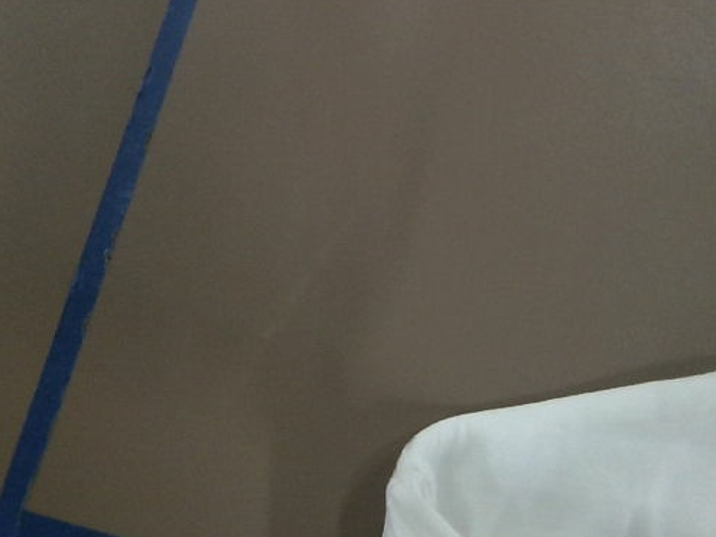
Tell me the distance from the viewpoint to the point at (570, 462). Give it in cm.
22.5
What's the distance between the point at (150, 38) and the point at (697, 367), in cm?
22.9
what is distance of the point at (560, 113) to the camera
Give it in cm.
24.9
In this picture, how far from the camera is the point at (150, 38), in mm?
250
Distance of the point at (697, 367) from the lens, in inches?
9.2
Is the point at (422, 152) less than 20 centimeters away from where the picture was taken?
no
